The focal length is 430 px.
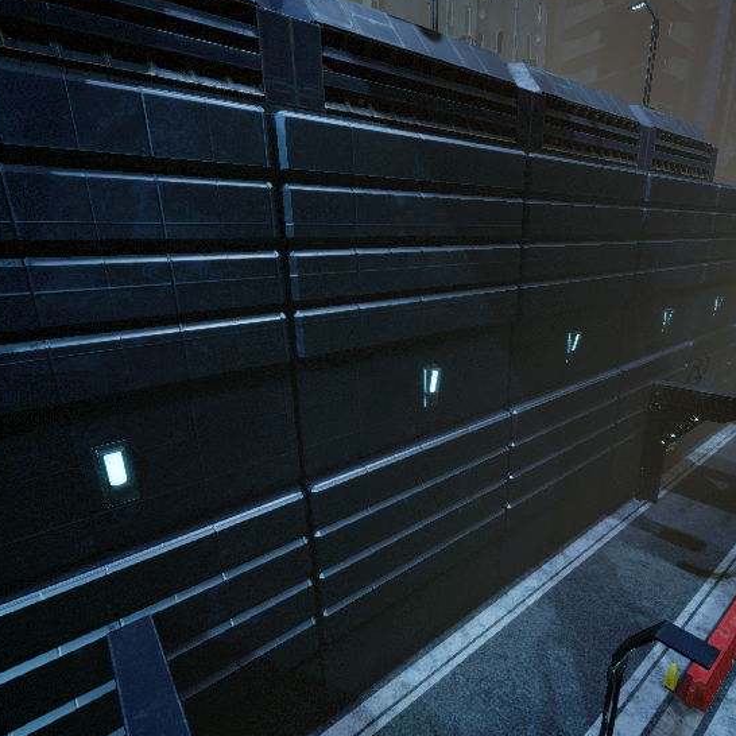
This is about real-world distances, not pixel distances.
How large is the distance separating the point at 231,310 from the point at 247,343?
0.52 m

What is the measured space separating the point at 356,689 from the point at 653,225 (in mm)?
15657

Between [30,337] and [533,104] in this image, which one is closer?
[30,337]

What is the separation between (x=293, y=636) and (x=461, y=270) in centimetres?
796

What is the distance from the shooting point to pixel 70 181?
16.4 ft

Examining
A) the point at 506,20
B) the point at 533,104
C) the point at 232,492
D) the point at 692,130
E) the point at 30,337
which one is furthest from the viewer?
the point at 506,20

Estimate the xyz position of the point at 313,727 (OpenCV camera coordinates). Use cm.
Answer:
(-119, 788, 903)

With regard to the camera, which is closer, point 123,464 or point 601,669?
point 123,464

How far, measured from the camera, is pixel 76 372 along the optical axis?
5299mm

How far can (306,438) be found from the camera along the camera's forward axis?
7686mm

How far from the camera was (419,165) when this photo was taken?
25.9 feet

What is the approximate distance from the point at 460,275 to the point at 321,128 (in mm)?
3876

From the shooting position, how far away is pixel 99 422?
5.71 metres

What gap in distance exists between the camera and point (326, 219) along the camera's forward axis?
275 inches

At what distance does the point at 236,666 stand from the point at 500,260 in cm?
958

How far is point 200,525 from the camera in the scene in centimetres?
676

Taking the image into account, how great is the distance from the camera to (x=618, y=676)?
17.3 feet

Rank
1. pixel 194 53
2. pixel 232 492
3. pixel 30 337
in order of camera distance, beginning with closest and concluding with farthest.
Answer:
pixel 30 337 → pixel 194 53 → pixel 232 492

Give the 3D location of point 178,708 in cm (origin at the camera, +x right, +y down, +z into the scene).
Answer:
(-221, 398, 484)

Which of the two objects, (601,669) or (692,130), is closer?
(601,669)

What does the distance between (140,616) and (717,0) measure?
64.5 m

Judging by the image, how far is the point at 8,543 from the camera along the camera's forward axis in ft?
17.5

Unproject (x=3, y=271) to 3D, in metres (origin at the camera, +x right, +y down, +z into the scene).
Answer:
(-3.95, -1.03, 4.77)
